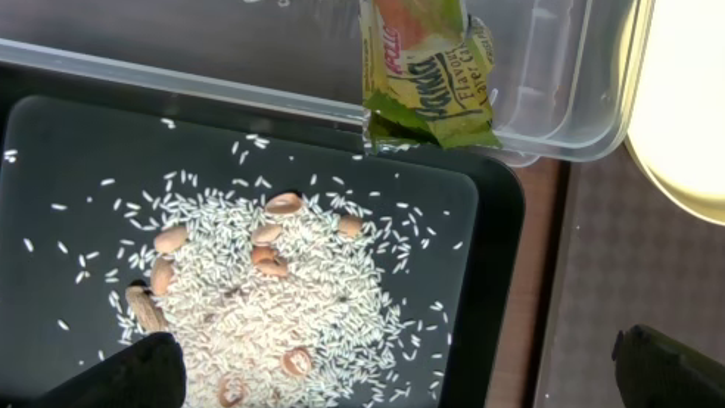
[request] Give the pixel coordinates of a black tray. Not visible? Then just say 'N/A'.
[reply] (488, 237)
